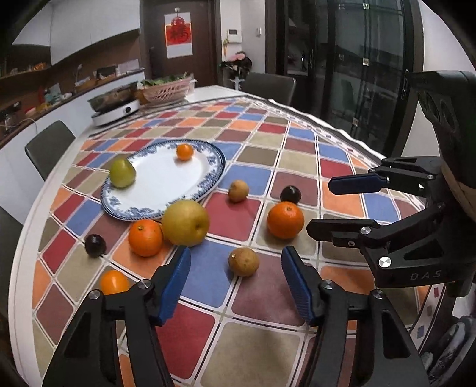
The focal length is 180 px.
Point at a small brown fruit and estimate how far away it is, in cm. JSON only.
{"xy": [243, 261], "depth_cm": 15.2}
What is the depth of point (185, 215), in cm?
16.7
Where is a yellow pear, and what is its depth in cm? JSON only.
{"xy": [185, 222], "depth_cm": 16.5}
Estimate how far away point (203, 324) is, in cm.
13.0
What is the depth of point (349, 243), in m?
0.10
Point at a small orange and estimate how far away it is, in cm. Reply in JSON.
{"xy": [184, 152], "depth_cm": 30.0}
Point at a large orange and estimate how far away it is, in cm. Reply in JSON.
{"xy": [285, 219], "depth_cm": 17.6}
